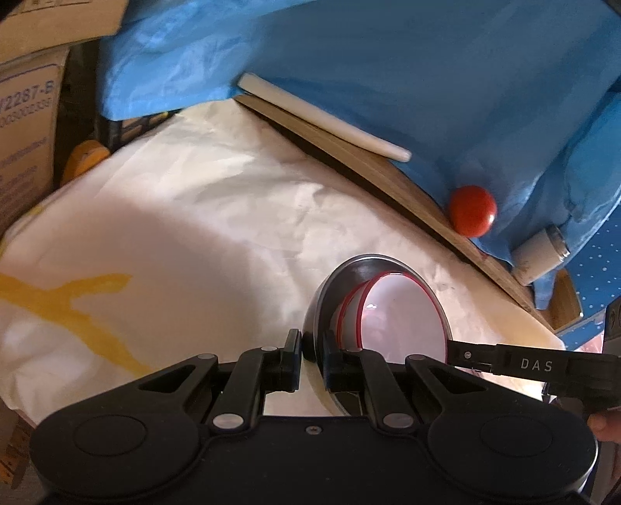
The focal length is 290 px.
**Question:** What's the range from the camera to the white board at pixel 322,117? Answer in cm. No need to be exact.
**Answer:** Somewhere near 30 cm.

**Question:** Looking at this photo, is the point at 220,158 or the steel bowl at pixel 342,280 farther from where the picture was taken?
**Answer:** The point at 220,158 sits farther back.

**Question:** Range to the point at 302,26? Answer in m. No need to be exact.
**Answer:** About 0.23 m.

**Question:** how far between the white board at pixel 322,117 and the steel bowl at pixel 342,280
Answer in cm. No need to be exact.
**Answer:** Just about 22 cm.

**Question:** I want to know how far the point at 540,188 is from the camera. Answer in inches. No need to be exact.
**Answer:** Estimated at 13 in.

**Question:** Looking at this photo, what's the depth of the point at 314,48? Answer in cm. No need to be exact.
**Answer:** The camera is 26 cm from the point at 314,48.

